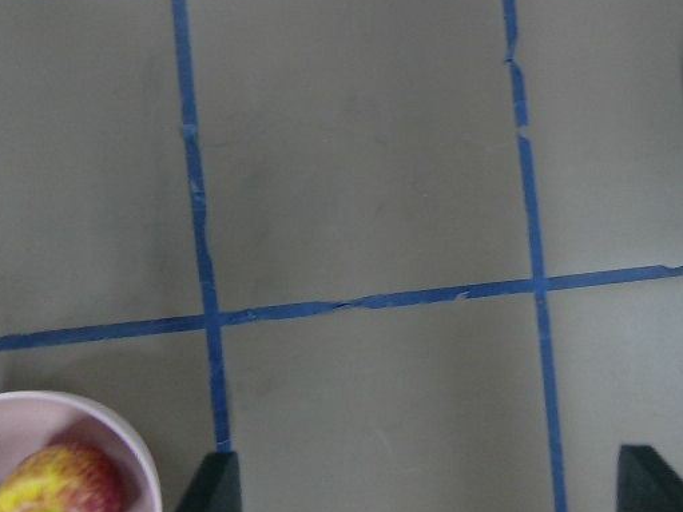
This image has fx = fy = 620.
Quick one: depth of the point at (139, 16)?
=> The camera is 42.2 cm from the point at (139, 16).
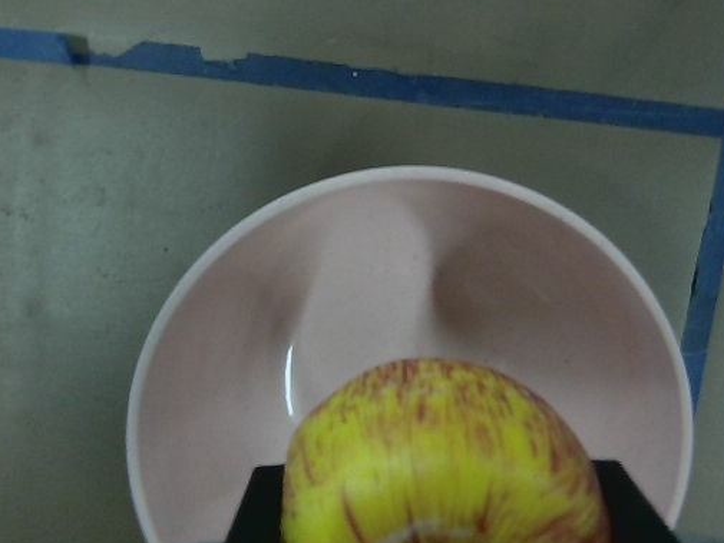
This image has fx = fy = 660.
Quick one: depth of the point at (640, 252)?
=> The camera is 23.5 cm from the point at (640, 252).
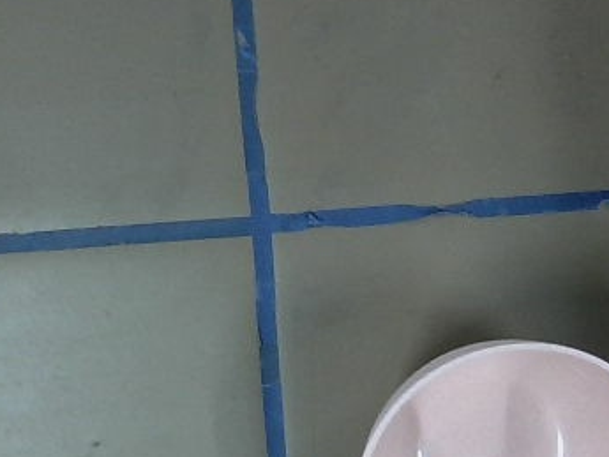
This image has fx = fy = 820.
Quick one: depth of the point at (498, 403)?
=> The camera is 42.3 cm from the point at (498, 403).
